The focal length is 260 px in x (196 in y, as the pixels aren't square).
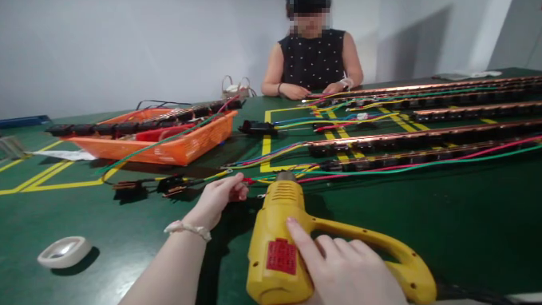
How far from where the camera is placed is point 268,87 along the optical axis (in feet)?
4.17

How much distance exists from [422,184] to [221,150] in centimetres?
49.0

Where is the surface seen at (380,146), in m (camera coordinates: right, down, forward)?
(0.250, -0.019, 0.572)

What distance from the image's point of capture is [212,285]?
0.30m

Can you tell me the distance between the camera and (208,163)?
622 mm

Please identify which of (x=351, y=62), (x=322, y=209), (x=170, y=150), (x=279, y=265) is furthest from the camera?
(x=351, y=62)

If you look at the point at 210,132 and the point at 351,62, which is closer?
the point at 210,132

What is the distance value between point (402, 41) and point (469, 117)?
2439 millimetres

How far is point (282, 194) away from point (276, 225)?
65 millimetres

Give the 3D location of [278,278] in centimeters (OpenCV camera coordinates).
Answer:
(0.7, 15.0, 22.8)

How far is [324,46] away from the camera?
4.001 feet

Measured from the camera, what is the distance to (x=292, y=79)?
1.28 meters

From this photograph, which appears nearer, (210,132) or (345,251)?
(345,251)

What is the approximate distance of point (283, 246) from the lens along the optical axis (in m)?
0.26

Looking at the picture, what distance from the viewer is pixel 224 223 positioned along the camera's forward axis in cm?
39.9

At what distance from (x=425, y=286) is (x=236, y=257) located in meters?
0.22

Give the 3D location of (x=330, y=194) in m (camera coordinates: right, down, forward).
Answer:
(0.103, 0.095, 0.434)

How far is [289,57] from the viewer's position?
4.077 ft

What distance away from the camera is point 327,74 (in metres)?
1.26

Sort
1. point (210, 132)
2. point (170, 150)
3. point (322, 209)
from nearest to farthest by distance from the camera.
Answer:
point (322, 209)
point (170, 150)
point (210, 132)

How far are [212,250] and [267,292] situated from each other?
145mm

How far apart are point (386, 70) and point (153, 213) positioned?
2.94 metres

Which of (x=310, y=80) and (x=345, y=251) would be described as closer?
(x=345, y=251)
